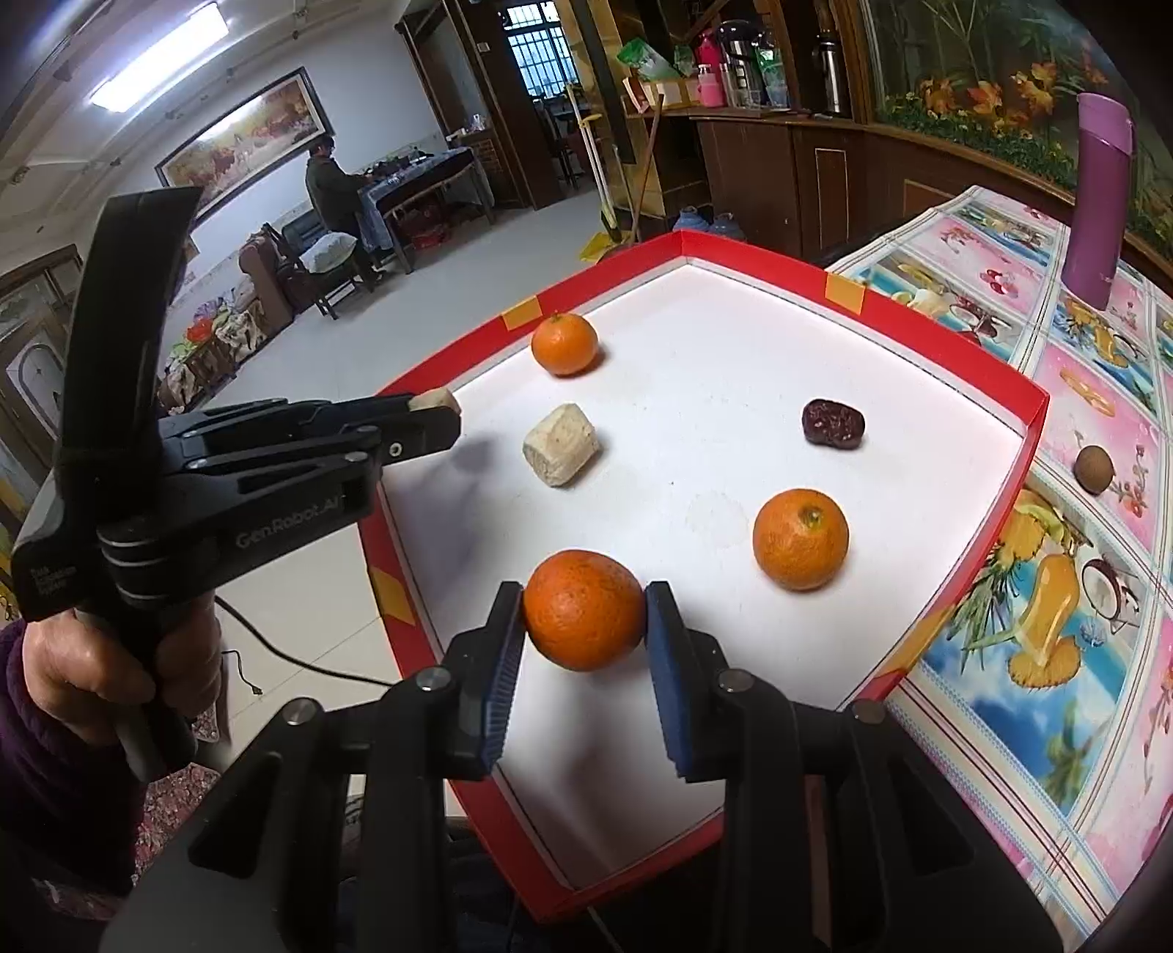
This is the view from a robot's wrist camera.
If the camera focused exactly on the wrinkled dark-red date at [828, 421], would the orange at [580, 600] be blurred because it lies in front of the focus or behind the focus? in front of the focus
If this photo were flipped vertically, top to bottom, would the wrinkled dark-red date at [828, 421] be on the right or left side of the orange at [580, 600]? right
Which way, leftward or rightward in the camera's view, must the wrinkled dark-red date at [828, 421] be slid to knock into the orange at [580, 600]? leftward
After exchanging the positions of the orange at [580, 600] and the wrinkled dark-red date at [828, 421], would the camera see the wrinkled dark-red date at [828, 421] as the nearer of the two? yes
